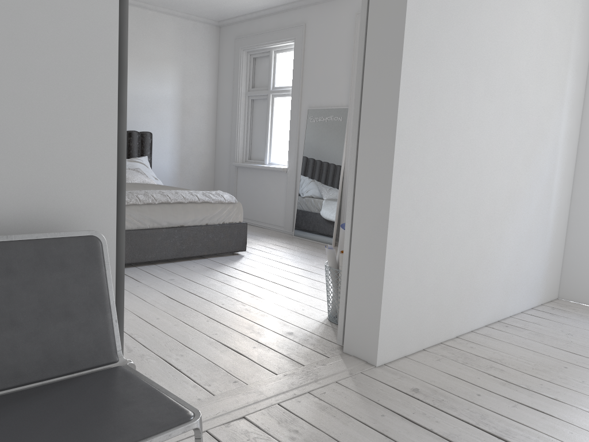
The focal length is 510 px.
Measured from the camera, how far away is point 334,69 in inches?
226

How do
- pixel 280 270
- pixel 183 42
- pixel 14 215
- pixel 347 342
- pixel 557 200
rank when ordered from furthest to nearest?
pixel 183 42, pixel 280 270, pixel 557 200, pixel 347 342, pixel 14 215

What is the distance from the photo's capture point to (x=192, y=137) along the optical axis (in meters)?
7.30

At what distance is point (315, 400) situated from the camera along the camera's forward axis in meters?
2.16

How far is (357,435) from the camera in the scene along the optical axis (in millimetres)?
1911

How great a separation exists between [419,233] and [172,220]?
2434 mm

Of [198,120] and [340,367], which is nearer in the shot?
[340,367]

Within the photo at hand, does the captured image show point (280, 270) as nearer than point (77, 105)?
No

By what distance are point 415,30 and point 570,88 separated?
1917mm

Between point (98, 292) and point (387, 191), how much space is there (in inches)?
58.4

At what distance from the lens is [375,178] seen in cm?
249

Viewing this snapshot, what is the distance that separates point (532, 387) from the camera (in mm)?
2421

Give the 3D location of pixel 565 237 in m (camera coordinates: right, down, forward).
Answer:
(2.12, 0.14, 4.00)

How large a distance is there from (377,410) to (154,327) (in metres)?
1.39

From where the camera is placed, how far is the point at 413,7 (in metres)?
2.35

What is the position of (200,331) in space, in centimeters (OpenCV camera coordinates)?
(-53, 64, 289)

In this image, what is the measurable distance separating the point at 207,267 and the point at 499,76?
107 inches

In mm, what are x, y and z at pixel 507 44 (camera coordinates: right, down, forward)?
(1237, -1016, 2969)

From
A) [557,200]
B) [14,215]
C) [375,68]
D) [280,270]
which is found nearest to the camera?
[14,215]

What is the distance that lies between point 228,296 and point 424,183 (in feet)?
5.46

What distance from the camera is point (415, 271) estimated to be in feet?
8.71

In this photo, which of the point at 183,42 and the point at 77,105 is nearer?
the point at 77,105

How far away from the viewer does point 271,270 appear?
14.5ft
